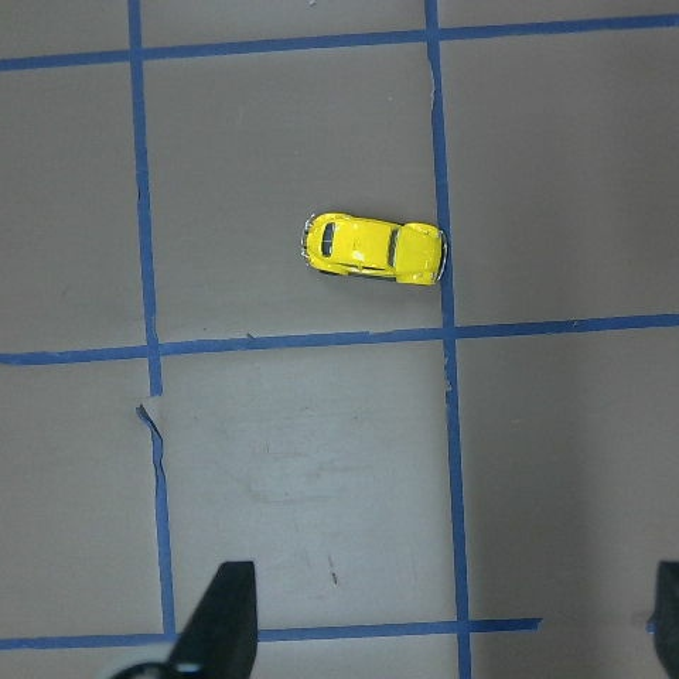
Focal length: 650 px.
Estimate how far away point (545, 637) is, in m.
0.53
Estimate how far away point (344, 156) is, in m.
0.53
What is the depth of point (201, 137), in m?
0.53
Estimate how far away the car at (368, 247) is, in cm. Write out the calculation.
Real size ≈ 11.3 cm
Edge pixels: (301, 239), (446, 257)
Size in pixels = √((446 - 301)² + (257 - 239)²) = 146 px
Distance = focal length × real size / size in pixels = 650 × 11.3 / 146 = 50.3 cm
